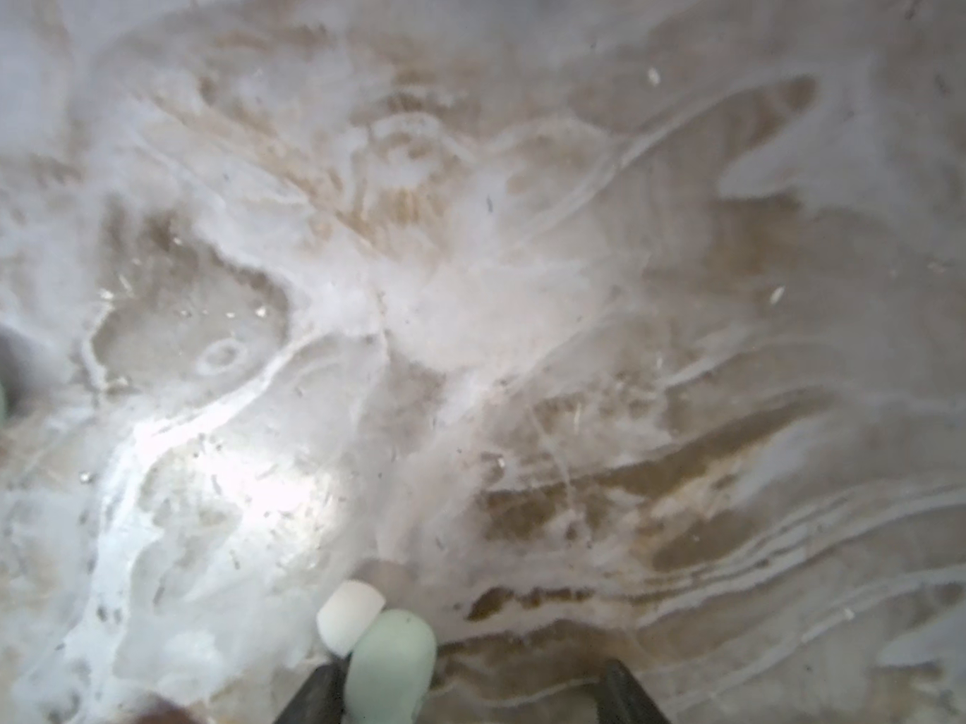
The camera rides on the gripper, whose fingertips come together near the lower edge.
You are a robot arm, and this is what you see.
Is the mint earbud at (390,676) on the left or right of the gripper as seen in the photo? I'm going with left.
